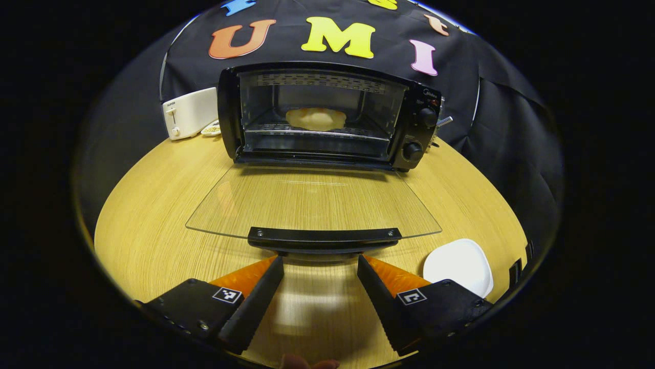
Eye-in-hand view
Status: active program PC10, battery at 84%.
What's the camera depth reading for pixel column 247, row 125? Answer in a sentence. Looking through the camera, pixel column 247, row 125 is about 22.8 cm away.
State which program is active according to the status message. The active program is PC10.
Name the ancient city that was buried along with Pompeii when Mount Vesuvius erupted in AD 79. Herculaneum
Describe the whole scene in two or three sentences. A black toaster oven with its glass door open sits on a pale wooden table, with a pale item inside it. A white appliance stands to the left and a white dish lies to the right, while colourful letters hang on a dark cloth behind. Two gripper fingers with orange parts reach in from the bottom of the view.
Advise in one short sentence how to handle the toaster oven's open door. Hold it by the black handle and move it gently, without pressing down on the glass.
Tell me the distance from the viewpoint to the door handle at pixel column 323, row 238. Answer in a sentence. The camera is separated from the door handle at pixel column 323, row 238 by 12.9 cm.
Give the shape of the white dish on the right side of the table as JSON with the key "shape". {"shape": "rounded square"}
